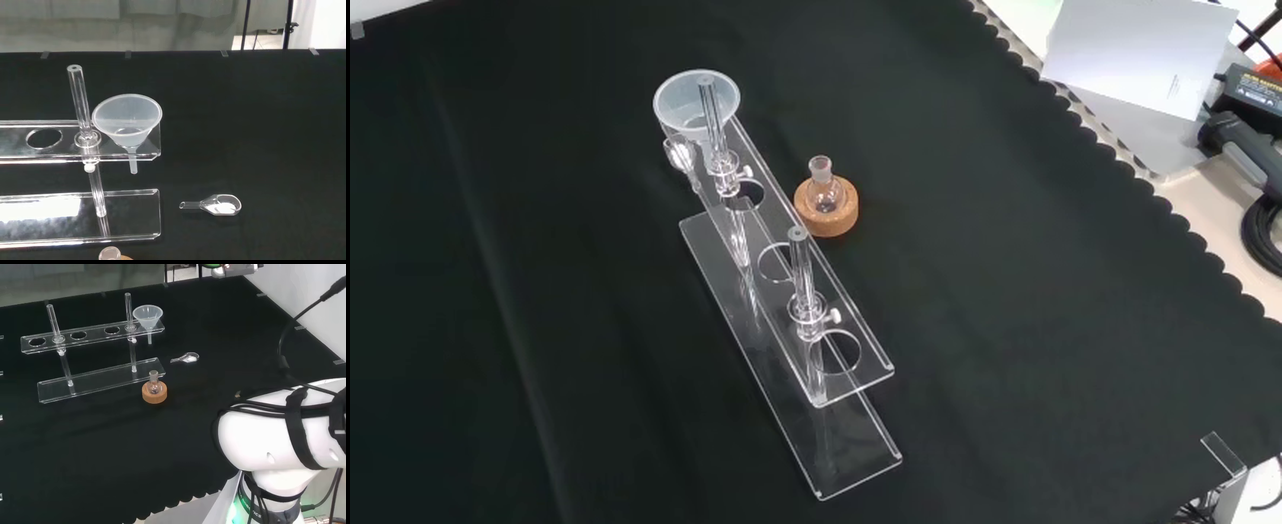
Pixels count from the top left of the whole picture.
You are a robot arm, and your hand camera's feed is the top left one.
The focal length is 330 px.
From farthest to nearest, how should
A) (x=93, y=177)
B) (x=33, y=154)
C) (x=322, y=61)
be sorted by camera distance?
(x=322, y=61), (x=93, y=177), (x=33, y=154)

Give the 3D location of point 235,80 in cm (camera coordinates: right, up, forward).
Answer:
(16.7, 13.7, 90.6)

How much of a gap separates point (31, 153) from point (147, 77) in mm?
522

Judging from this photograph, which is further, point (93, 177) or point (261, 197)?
point (261, 197)

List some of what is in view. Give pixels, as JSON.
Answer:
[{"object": "little glass scoop", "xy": [212, 205]}]

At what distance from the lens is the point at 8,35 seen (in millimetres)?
1305

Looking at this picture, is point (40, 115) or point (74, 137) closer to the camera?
point (74, 137)

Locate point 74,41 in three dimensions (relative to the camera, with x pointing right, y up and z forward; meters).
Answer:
(-0.403, 0.361, 1.340)

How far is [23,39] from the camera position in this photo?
4.331 ft

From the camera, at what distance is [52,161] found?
0.42 m

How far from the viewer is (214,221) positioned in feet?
1.83

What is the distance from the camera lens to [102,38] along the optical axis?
4.407ft

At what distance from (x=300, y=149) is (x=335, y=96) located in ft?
0.82

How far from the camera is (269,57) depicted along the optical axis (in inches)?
39.74

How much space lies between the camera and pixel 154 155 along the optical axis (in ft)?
1.41

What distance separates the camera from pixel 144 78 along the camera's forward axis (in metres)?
0.90

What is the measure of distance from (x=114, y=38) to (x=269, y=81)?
0.71m

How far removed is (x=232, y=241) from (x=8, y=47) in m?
1.21
